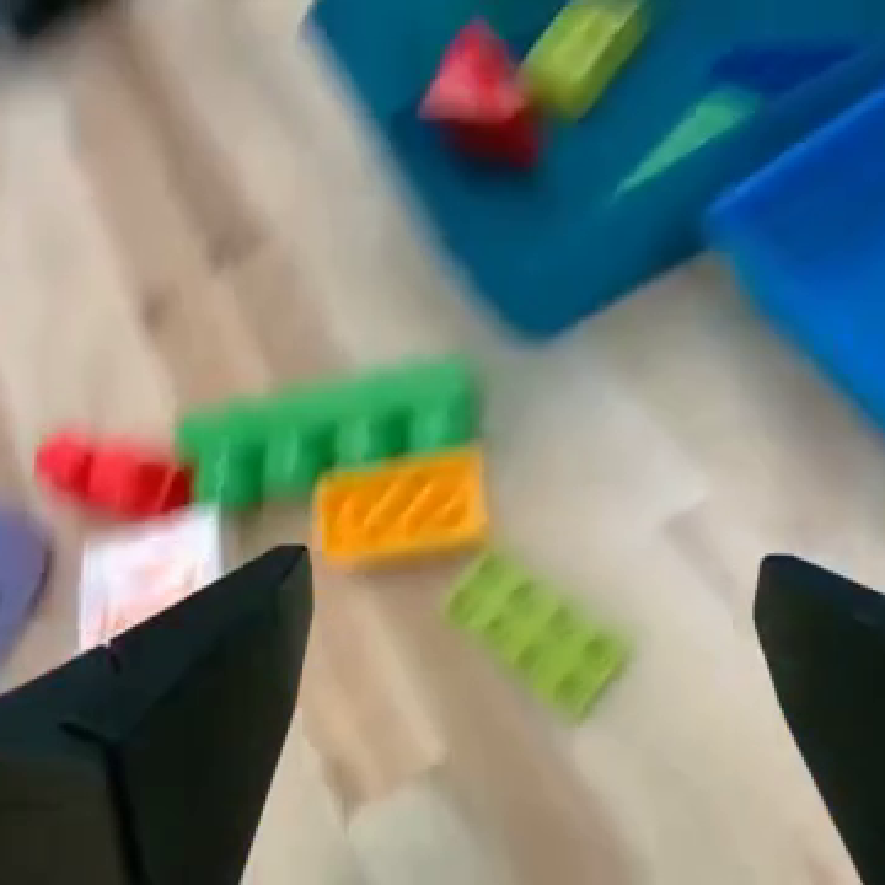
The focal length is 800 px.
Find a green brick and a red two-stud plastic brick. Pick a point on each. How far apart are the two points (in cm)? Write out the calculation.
Green brick: pixel (259, 443), depth ≈ 33.0 cm
Red two-stud plastic brick: pixel (124, 480), depth ≈ 32.9 cm
Offset in the image plane ≈ 5.8 cm
Depth offset = 33.0 − 32.9 = 0.1 cm
Distance = √(offset in the image plane² + depth offset²) = √(5.8² + 0.1²) = 5.8 cm
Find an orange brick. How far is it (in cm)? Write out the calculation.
Position in the image: (401, 507)
Opposite edges: (319, 522), (484, 494)
Apparent size = √((484 − 319)² + (522 − 494)²) = 167 px
Actual size ≈ 6.6 cm
Depth = focal length × actual size / apparent size = 800 × 6.6 / 167 = 31.6 cm
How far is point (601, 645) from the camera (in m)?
0.272
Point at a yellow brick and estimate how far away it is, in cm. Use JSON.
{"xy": [583, 50], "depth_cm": 35.7}
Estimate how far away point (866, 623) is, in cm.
8.2
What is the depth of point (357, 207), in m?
0.393
